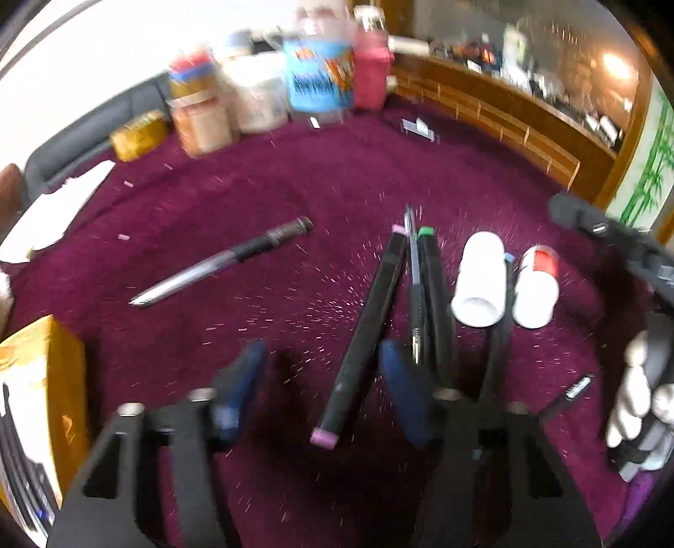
Input: Which is farther away in this picture, pixel (x=244, y=170) or the pink-capped marker near (x=365, y=337)?
Output: Pixel (x=244, y=170), by depth.
Input: Which is farther away in this picture, pixel (x=330, y=456) or pixel (x=288, y=216)?
Output: Pixel (x=288, y=216), by depth.
Input: Which is farther away in this picture, pixel (x=314, y=249) or pixel (x=348, y=202)?
Output: Pixel (x=348, y=202), by depth.
Input: Which is farther away in this picture, pixel (x=471, y=223) or pixel (x=369, y=90)?
Output: Pixel (x=369, y=90), by depth.
Input: If you stretched a string from pixel (x=369, y=90) straight to the pink-capped marker near (x=365, y=337), how long would it be (cm)?
Output: My estimate is 37.8 cm.
Input: What's the spatial distance between pixel (x=471, y=223) and pixel (x=244, y=170) (cm)?
Output: They're about 23.4 cm apart.
